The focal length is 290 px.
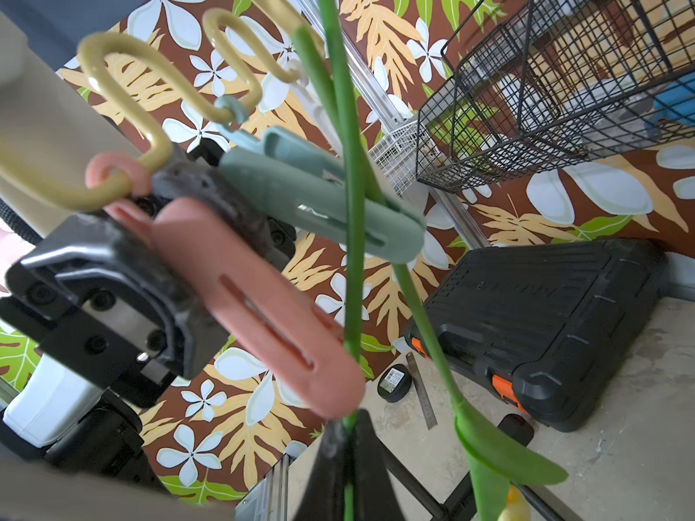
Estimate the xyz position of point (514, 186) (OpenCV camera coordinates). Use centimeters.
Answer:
(31.8, -13.2, 55.8)

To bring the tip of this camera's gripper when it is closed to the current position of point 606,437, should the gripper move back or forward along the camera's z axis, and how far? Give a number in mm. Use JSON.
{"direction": "forward", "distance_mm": 238}

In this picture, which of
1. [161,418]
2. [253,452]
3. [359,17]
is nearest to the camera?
[359,17]

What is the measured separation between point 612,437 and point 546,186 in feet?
1.148

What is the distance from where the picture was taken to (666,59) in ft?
0.868

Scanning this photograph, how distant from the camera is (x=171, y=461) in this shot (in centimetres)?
70.3

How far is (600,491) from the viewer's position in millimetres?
304

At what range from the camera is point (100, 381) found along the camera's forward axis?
0.120m

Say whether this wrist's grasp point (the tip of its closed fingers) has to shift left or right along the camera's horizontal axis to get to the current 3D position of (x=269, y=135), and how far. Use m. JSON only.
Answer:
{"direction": "left", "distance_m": 0.026}

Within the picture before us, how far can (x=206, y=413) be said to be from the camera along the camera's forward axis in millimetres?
709

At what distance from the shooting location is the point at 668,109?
18.4cm

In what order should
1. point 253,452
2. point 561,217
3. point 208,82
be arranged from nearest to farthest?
point 561,217 → point 208,82 → point 253,452

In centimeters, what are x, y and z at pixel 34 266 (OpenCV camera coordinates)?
(-10.0, 0.2, 9.3)

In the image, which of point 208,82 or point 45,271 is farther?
point 208,82

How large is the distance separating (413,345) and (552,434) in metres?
0.297

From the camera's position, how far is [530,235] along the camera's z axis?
2.033ft

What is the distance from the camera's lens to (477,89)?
0.443m

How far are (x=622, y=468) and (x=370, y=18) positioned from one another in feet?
2.371

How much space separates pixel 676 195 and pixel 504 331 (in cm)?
25.1

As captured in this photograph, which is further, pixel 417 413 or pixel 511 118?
pixel 417 413

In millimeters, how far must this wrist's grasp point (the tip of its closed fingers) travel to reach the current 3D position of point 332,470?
26

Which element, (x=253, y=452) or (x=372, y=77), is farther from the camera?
(x=253, y=452)

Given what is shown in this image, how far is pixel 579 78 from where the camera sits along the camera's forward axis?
0.343 meters

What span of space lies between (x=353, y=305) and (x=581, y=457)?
420 mm

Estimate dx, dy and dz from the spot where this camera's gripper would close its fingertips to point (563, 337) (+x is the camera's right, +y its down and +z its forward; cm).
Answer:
(27.4, 4.1, 27.6)

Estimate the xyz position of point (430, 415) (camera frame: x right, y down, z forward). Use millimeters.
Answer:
(150, 261, 531)

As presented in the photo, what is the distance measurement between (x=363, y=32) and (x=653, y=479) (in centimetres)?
75.9
